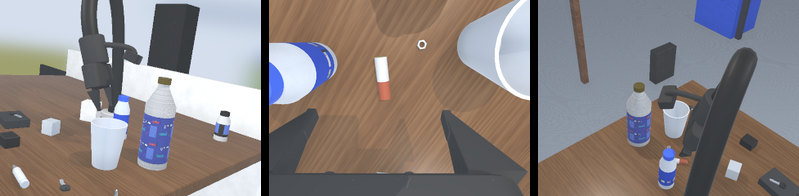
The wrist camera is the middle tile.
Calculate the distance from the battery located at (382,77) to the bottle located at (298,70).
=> roughly 100 mm
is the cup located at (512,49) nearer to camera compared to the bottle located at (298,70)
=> nope
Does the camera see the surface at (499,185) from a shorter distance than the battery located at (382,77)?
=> yep
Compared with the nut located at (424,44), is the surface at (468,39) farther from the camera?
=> nope
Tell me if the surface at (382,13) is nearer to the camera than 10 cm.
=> nope
